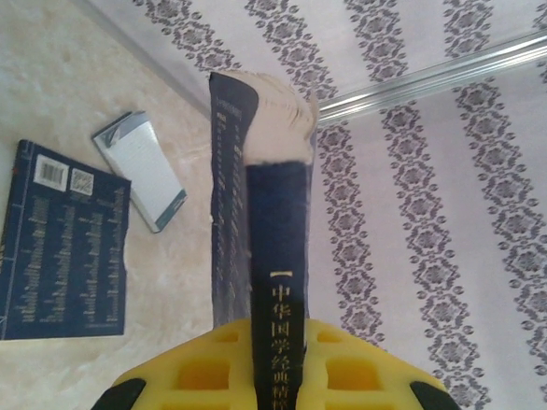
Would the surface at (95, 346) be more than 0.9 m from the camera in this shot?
no
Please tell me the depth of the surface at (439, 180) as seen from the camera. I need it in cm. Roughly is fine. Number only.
64
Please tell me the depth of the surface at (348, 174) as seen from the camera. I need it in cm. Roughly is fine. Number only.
72
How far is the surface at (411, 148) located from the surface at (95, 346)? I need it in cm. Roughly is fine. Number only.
59
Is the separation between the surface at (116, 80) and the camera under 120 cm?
yes
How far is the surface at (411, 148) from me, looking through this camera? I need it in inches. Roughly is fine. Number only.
27
